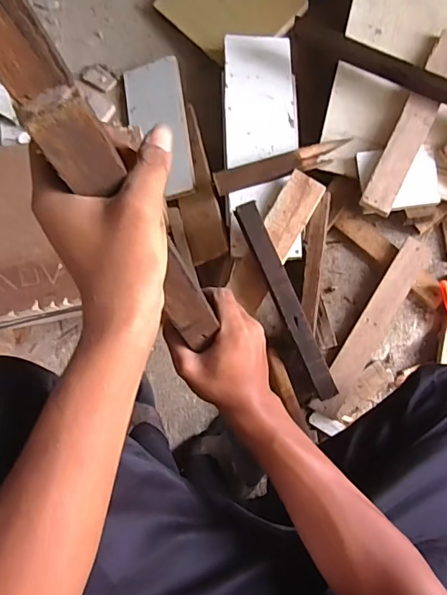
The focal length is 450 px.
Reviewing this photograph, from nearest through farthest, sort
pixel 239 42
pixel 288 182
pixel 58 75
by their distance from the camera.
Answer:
1. pixel 58 75
2. pixel 288 182
3. pixel 239 42

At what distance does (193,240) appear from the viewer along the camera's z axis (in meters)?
0.80

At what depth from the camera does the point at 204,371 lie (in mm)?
412

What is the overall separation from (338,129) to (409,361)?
428mm

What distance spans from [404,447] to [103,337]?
0.42 m

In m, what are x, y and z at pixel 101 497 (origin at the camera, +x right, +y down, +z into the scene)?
(-0.077, 0.133, 0.294)

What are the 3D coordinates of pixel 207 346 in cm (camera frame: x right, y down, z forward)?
(-1.1, 4.8, 41.7)

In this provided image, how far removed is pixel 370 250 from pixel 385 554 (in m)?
0.56

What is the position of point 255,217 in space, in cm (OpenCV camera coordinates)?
(5.7, -11.7, 72.0)

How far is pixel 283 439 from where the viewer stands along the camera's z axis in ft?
1.32

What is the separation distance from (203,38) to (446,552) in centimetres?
94.2

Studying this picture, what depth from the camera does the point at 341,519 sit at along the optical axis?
0.36 m

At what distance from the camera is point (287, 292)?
2.310 ft

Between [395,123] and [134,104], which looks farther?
[134,104]

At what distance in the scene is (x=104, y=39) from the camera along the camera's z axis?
965 mm

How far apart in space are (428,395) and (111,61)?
0.83 metres

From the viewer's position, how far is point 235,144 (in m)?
0.82

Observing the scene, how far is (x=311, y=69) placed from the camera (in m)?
0.83

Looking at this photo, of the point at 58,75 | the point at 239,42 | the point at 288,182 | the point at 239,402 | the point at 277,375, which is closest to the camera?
the point at 58,75

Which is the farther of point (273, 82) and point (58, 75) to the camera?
point (273, 82)

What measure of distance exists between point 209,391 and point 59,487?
0.17 m

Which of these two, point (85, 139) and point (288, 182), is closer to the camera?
point (85, 139)

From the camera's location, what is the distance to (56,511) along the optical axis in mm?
267
